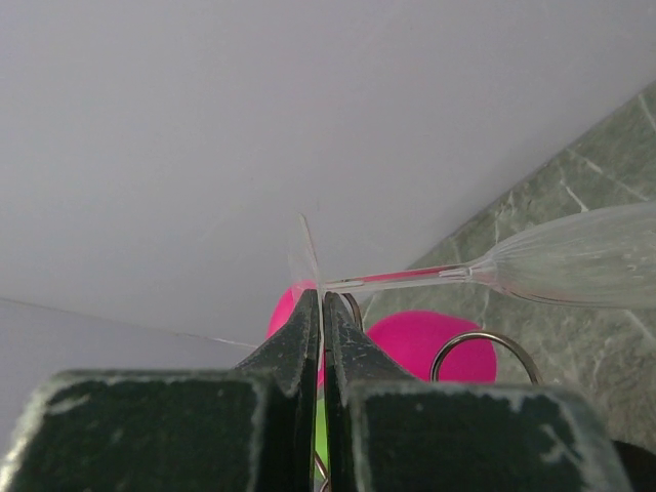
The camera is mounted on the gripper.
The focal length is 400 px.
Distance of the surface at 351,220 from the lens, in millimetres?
about 545 mm
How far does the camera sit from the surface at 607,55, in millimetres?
about 431 mm
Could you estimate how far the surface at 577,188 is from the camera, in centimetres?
about 49.0 cm
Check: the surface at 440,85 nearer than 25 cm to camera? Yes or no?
no
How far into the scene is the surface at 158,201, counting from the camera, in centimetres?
about 45.2 cm
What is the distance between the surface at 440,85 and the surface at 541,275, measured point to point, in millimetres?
about 319 mm
